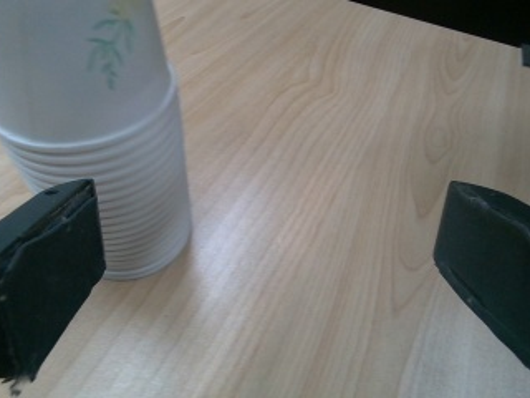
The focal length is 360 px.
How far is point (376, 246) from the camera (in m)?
0.218
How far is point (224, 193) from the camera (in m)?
0.237
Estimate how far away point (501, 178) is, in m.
0.261
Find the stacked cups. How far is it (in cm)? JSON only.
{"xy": [101, 166], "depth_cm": 13.0}
